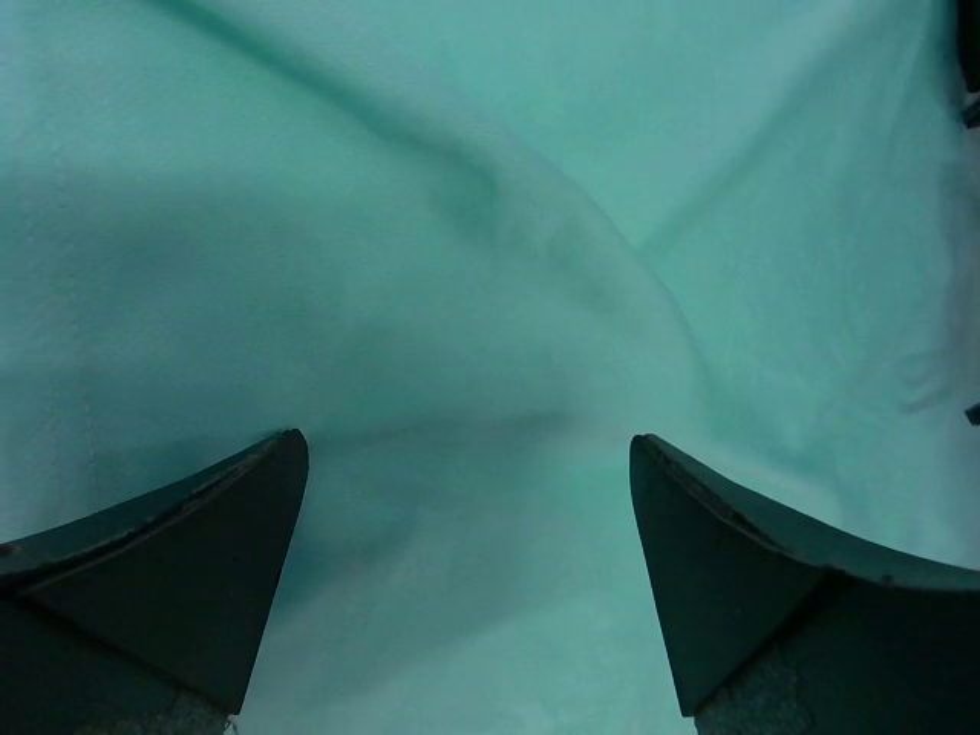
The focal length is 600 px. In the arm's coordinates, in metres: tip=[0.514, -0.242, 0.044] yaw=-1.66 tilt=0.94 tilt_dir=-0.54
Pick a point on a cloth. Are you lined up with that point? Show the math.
Cloth: pixel (475, 244)
Where the gripper would land if it went straight down: (427, 429)
Offset right in the picture ~ 0.013 m
Offset up in the picture ~ 0.051 m
Picture right, in the arm's axes = (cos(yaw), sin(yaw)) = (cos(-1.66), sin(-1.66)) = (-0.089, -0.996)
Picture up, in the arm's axes = (-sin(yaw), cos(yaw)) = (0.996, -0.089)
Move = offset right * picture right + offset up * picture up = 0.013 * (-0.089, -0.996) + 0.051 * (0.996, -0.089) = (0.050, -0.017) m
New position = tip + move = (0.514, -0.242) + (0.050, -0.017) = (0.564, -0.259) m
Distance to move = sqrt(0.050**2 + (-0.017)**2) = 0.053 m
Lined up (within 0.02 m)? 0.053 >= 0.02, so no
